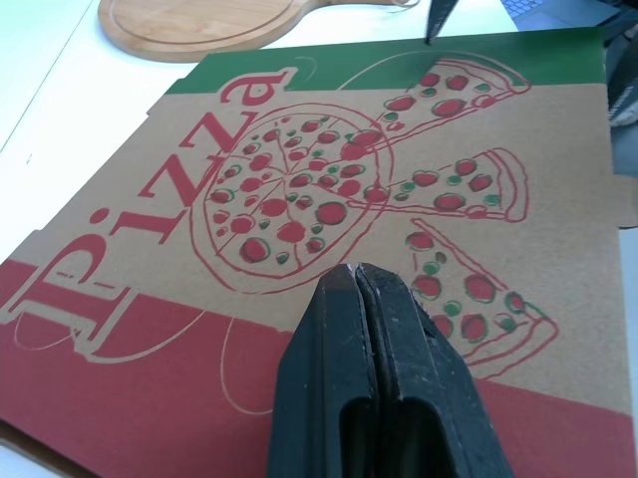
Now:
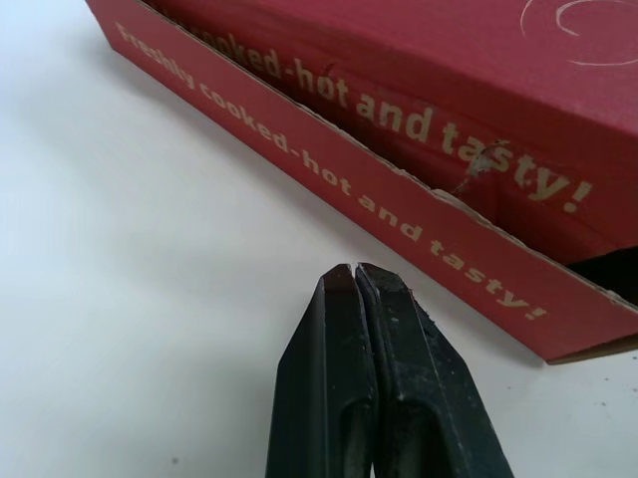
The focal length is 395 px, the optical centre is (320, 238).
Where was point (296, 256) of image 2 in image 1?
out of view
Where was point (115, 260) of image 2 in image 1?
out of view
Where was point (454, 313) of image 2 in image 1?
out of view
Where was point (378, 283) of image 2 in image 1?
on the gripper
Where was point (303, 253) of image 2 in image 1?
out of view
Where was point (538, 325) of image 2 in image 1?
out of view
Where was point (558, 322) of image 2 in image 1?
out of view
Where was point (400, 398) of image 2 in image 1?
on the gripper
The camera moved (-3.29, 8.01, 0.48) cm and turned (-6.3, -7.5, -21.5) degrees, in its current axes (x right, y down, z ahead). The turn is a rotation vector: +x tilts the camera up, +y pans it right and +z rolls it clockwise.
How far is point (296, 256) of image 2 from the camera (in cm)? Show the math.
In image 1: out of view, so can't triangulate
Depth by eye ~ 13.9 cm
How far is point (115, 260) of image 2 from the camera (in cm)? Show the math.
In image 1: out of view, so can't triangulate
Depth by eye ~ 13.8 cm
